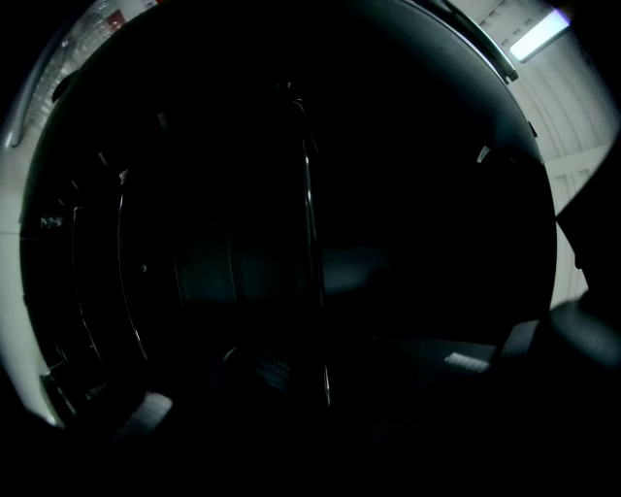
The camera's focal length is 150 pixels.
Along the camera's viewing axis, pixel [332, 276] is 32.9 centimeters out.
